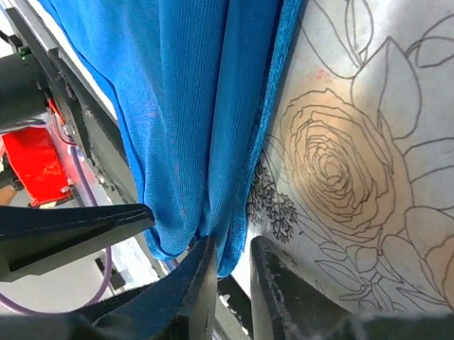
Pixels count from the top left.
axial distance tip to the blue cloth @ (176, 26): 1.8 centimetres
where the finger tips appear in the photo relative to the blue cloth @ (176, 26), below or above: Below
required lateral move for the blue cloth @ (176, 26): Left
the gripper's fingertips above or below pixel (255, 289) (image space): Above
